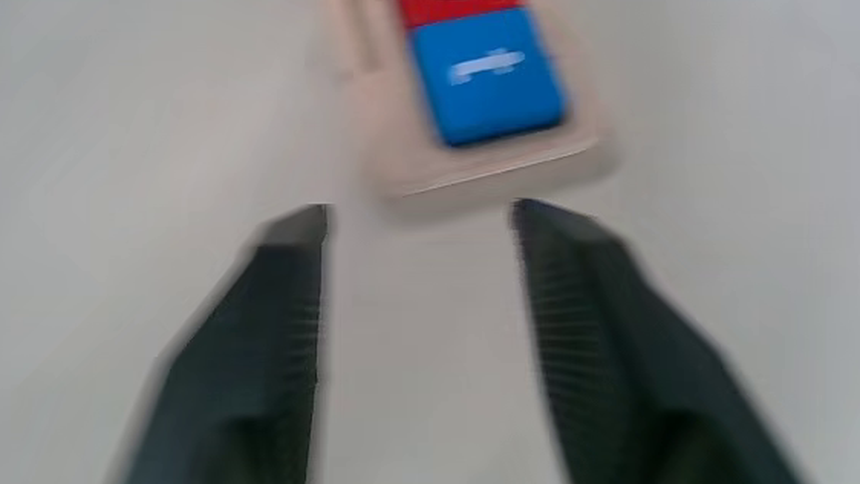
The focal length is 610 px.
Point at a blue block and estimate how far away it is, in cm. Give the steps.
Pixel: (488, 77)
Edges: (425, 90), (547, 62)
Span in pixels = √((547 − 425)² + (90 − 62)²) = 125 px
Physical span ≈ 2.9 cm
Distance = focal length × physical span / span in pixels = 610 × 2.9 / 125 = 14.2 cm
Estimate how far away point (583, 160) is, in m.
0.14
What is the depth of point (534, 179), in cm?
14.0
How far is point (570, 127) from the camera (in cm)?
14.3
